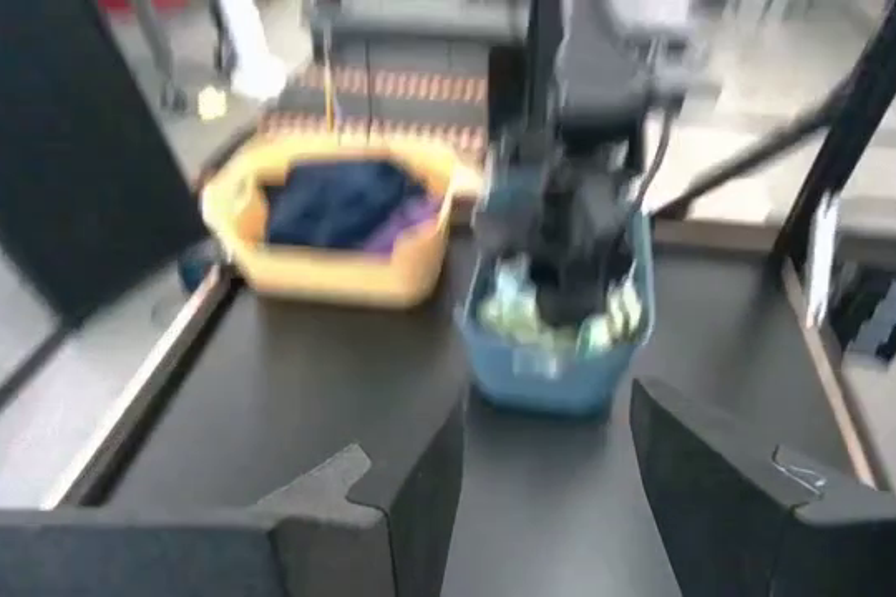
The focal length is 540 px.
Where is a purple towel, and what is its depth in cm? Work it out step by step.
Location: (417, 213)
Edge pixels: (369, 252), (431, 199)
Apparent size = sqrt((431 - 369)^2 + (252 - 199)^2) = 82 px
Actual size: about 9.2 cm
Distance from the camera = focal length * actual size / apparent size = 540 * 9.2 / 82 = 60.6 cm
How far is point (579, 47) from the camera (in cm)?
40.6
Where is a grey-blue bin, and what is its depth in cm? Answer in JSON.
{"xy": [526, 382], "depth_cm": 50.2}
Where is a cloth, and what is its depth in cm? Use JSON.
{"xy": [339, 198], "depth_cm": 60.0}
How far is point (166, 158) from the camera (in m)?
1.659
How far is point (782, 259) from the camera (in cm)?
73.4
